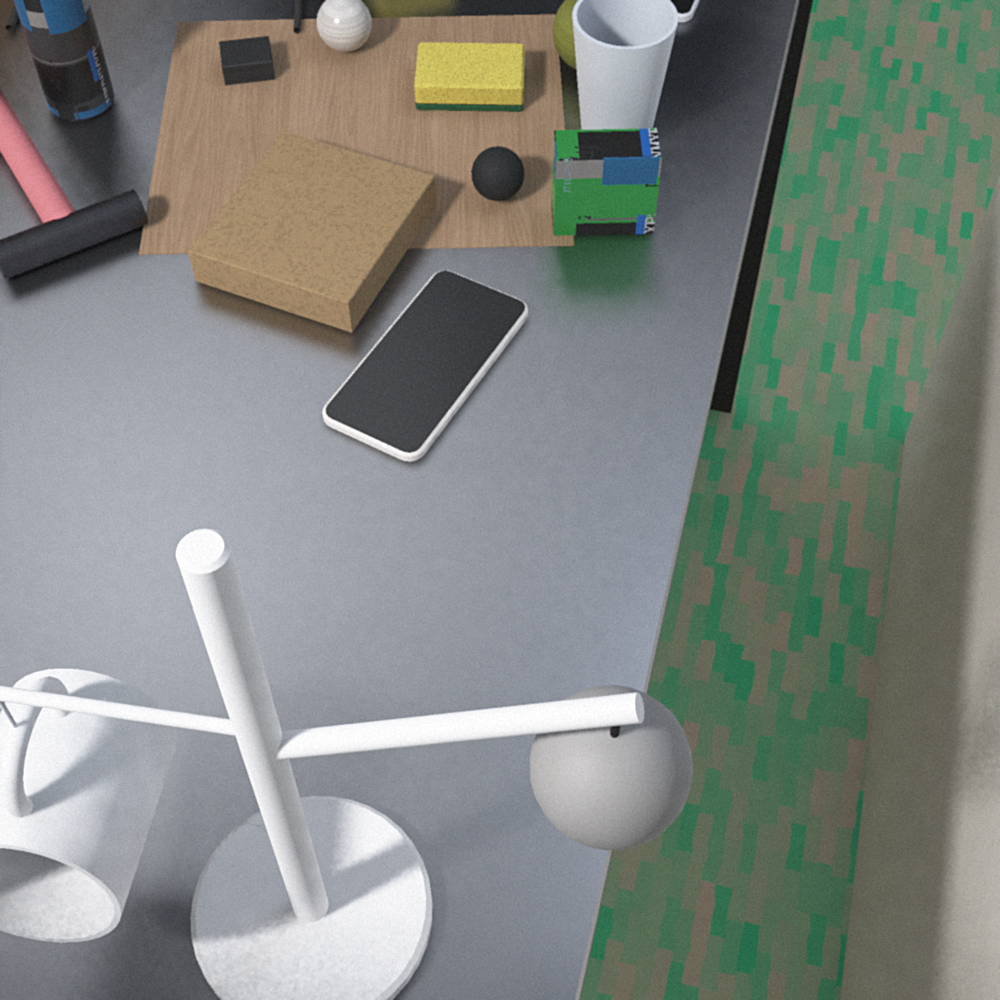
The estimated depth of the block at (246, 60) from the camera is 116.1 centimeters.
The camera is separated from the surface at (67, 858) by 62.4 centimeters.
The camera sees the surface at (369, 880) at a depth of 76.9 centimeters.
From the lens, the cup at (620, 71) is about 104.6 centimeters away.
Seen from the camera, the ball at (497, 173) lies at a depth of 106.1 centimeters.
